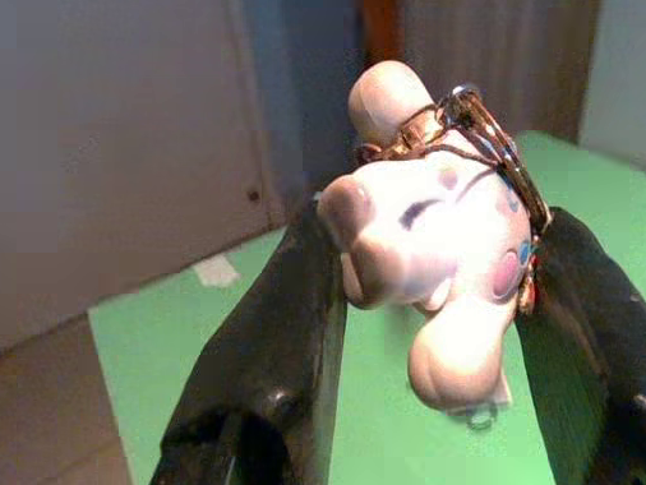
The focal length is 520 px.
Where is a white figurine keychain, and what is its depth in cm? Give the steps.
Position in the image: (437, 223)
Edges: (318, 208), (532, 268)
Size in the image = √((532 − 318)² + (268 − 208)²) = 222 px
Real size ≈ 3.6 cm
Depth = focal length × real size ÷ size in the image = 520 × 3.6 ÷ 222 = 8.4 cm
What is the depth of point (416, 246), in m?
0.08
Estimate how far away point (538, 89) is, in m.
0.88
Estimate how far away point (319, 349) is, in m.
0.06
